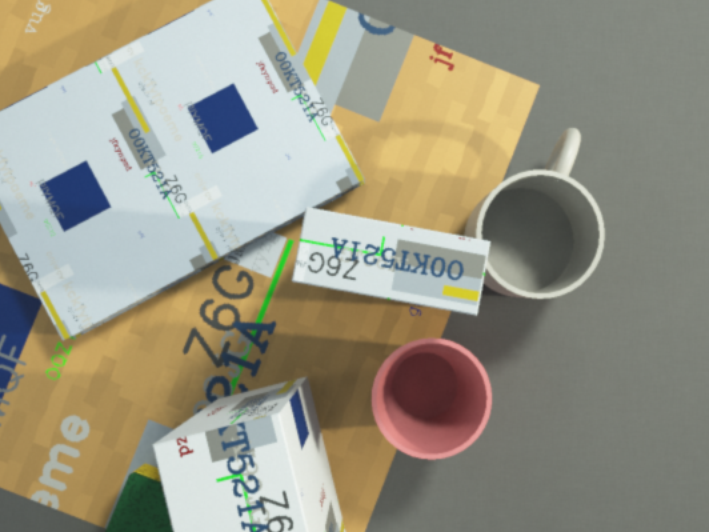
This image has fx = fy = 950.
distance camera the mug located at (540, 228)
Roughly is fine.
approx. 65 cm
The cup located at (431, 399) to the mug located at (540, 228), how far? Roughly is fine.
approx. 14 cm
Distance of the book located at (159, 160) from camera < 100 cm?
yes
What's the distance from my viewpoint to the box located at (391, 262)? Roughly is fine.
approx. 47 cm
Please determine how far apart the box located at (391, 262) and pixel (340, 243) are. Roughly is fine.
approx. 3 cm
